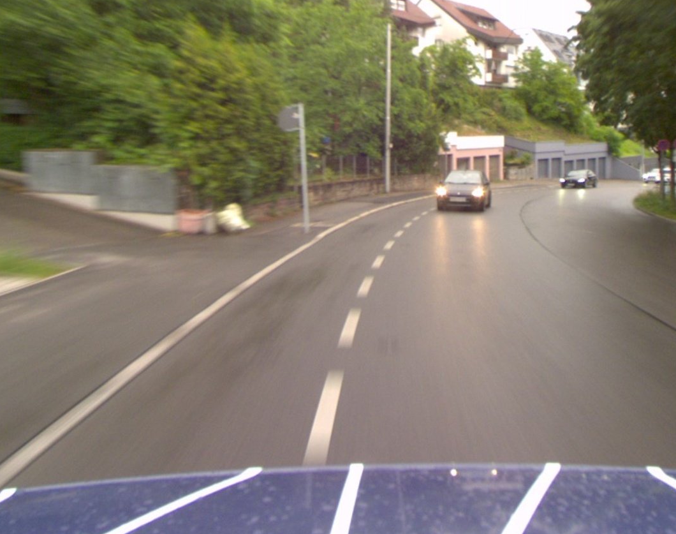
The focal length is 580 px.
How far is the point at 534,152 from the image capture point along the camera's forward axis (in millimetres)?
57184

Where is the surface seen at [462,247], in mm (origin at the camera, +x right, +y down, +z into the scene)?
(2536, -417, 11774)

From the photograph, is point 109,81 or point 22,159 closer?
point 109,81

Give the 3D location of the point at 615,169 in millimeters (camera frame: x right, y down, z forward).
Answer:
(34833, -12200, 70364)

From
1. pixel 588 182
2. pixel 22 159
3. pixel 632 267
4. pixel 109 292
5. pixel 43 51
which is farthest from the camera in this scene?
pixel 588 182

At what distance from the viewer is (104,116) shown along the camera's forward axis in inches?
550

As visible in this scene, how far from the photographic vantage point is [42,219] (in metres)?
13.0

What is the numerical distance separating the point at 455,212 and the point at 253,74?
28.8 ft

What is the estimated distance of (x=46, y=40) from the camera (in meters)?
14.2

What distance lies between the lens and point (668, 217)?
1916 centimetres

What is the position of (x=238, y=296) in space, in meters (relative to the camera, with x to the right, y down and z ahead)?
(-1.27, 0.34, 7.66)

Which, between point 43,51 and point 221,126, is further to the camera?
point 43,51

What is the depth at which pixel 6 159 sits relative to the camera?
16.0 metres

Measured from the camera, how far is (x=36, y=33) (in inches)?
518

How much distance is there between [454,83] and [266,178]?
115ft

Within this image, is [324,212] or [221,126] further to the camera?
[324,212]

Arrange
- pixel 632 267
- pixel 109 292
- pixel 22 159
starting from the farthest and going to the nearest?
pixel 22 159 → pixel 632 267 → pixel 109 292

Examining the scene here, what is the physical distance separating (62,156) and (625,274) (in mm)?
12596

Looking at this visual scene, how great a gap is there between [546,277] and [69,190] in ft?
37.2

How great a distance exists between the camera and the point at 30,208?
46.0ft

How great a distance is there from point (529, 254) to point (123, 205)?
894cm

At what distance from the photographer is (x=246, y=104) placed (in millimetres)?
13998

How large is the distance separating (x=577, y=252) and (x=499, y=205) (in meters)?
12.3
